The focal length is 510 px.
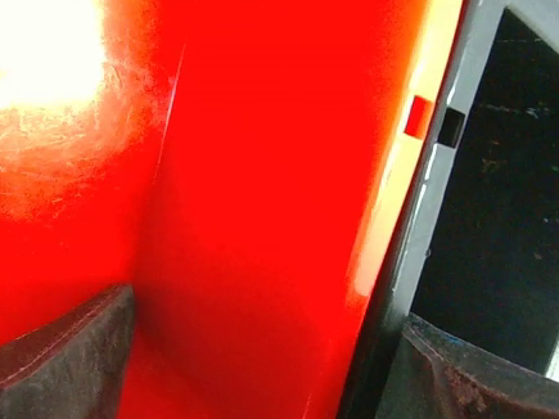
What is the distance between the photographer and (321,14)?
0.10 meters

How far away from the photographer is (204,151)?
12.7 centimetres

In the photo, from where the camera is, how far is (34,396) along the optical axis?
0.08 m

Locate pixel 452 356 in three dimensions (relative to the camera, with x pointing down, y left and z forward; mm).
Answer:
(27, -32, 93)

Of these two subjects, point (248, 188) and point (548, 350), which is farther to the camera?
point (548, 350)

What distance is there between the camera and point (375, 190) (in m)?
0.09

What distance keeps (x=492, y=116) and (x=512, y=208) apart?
0.106 feet

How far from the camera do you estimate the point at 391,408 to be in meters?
0.11

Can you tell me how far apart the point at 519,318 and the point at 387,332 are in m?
0.10

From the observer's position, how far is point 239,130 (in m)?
0.12

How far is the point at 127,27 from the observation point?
12.7 centimetres

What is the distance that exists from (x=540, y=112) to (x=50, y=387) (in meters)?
0.17

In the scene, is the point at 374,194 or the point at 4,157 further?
the point at 4,157

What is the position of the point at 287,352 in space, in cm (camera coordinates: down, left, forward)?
(3.0, -0.2, 10.3)

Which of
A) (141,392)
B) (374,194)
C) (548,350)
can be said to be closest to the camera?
(374,194)

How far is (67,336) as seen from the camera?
9.7 cm

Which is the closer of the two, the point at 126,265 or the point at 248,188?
the point at 248,188

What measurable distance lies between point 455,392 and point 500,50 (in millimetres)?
87

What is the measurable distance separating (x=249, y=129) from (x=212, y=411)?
2.65 inches

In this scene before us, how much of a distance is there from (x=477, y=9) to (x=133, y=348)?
12.0 centimetres

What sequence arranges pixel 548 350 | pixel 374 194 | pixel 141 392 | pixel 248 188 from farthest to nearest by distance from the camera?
pixel 548 350 > pixel 141 392 > pixel 248 188 > pixel 374 194

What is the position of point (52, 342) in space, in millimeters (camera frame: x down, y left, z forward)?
(26, 44, 94)

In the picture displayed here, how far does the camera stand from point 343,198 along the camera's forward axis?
97mm
